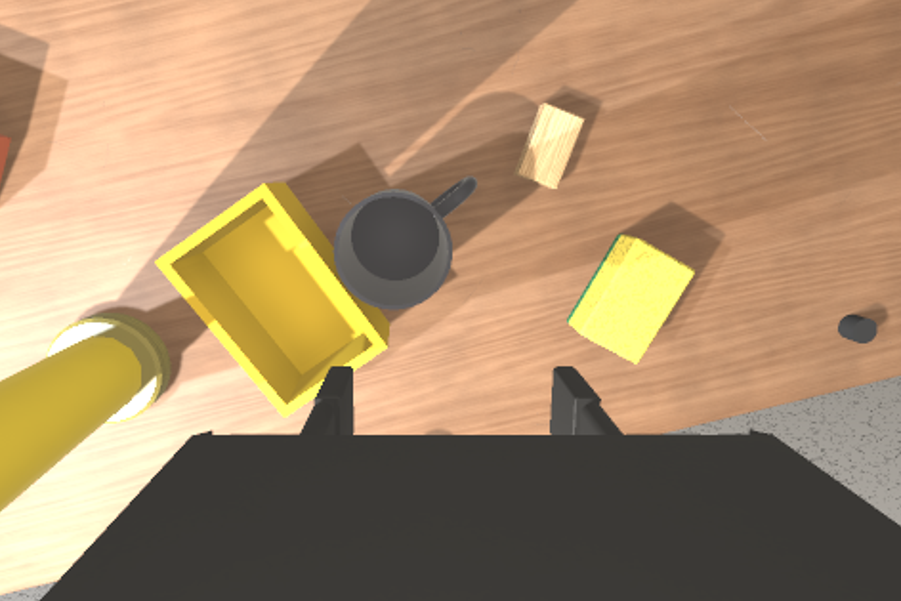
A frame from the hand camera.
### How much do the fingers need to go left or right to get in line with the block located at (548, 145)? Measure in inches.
right: 3.5

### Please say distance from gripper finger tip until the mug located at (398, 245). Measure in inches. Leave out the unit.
10.9

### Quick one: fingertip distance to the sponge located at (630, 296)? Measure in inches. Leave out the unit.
11.5

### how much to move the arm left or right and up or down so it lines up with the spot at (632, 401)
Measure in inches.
right: 7.1, down: 5.0

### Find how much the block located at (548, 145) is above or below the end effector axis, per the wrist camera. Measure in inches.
up: 3.8

